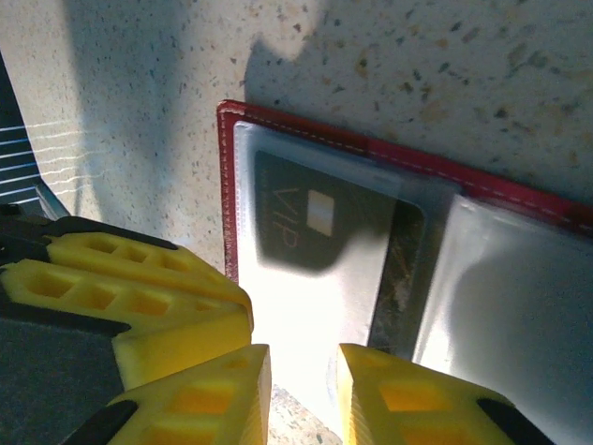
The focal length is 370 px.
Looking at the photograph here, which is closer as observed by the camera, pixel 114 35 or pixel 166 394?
pixel 166 394

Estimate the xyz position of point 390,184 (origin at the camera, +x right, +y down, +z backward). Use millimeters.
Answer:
(20, -8, -78)

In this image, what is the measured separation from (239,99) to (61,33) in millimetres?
192

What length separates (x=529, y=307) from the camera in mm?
66

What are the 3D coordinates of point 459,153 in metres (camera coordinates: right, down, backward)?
(0.033, -0.014, -0.075)

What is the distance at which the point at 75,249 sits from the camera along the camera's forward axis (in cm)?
10.8

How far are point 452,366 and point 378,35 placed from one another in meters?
0.076

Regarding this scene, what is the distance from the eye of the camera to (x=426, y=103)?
0.077 m

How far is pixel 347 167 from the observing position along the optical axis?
0.086 m

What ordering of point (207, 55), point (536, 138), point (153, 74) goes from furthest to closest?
point (153, 74) > point (207, 55) > point (536, 138)

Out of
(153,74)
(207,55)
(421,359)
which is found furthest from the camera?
(153,74)

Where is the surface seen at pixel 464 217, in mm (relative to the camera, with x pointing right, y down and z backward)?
(32, -1, -70)

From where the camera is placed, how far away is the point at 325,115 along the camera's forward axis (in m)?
0.098

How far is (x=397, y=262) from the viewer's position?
0.272ft

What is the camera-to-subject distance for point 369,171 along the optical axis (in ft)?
0.267

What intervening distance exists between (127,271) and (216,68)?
0.073 metres

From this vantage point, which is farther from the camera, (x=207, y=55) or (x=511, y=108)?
(x=207, y=55)

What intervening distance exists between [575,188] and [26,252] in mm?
133

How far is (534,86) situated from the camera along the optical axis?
0.062m

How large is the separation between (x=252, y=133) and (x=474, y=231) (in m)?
0.068

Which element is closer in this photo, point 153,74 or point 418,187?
point 418,187

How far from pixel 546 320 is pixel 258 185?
79mm

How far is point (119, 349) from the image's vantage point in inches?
3.09
